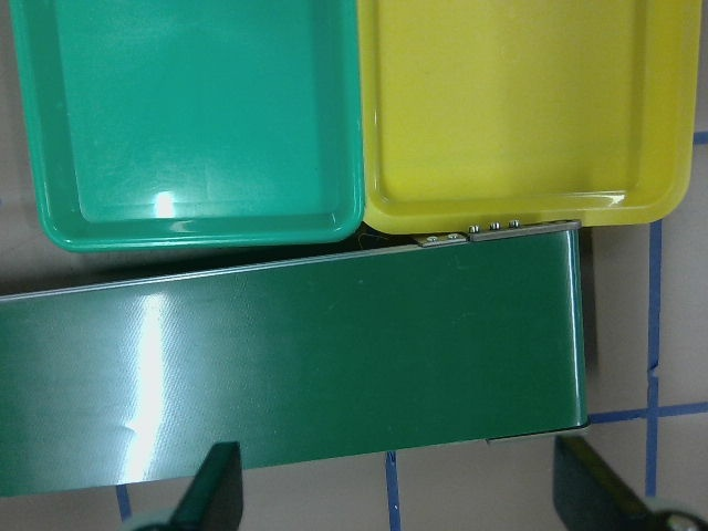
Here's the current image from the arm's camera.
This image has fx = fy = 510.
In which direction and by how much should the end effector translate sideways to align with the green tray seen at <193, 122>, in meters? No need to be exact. 0.14 to the left
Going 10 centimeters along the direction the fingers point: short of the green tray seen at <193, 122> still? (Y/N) Y
